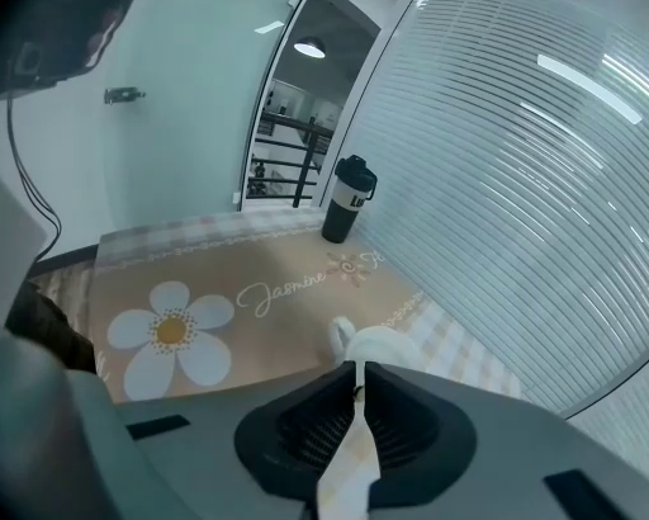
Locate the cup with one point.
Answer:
[378, 346]

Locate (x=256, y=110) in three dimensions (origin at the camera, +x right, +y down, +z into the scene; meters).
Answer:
(-0.490, -1.000, 1.113)

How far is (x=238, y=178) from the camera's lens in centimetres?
137.1

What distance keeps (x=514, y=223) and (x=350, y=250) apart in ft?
1.338

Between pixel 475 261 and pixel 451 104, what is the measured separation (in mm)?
404

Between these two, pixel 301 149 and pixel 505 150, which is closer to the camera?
pixel 505 150

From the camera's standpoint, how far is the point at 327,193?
0.713 meters

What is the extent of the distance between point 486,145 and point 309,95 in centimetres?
370.3

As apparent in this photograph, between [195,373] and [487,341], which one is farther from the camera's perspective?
[487,341]

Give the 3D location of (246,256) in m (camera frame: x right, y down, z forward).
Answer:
(-0.151, -0.006, 0.368)

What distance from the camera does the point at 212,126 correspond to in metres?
1.031

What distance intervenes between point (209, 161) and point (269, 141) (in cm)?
62.5

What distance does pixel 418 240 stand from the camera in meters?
0.481

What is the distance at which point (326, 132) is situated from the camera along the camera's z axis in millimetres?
1719

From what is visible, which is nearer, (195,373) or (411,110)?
(195,373)

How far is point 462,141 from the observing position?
13.52 inches

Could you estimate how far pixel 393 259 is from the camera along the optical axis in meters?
0.552

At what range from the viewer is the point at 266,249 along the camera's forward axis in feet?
1.332
